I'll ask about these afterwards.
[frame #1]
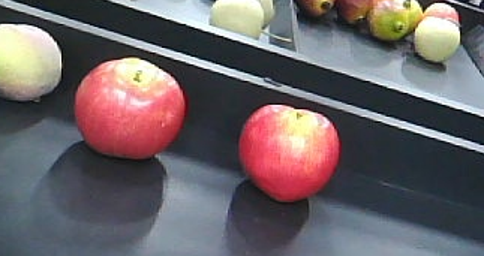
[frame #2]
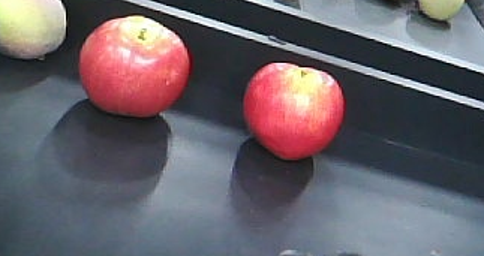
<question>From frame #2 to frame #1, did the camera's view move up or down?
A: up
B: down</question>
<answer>A</answer>
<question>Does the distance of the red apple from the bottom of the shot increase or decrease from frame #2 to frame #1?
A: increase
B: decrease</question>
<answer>B</answer>
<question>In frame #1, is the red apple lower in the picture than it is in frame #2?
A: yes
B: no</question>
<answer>A</answer>
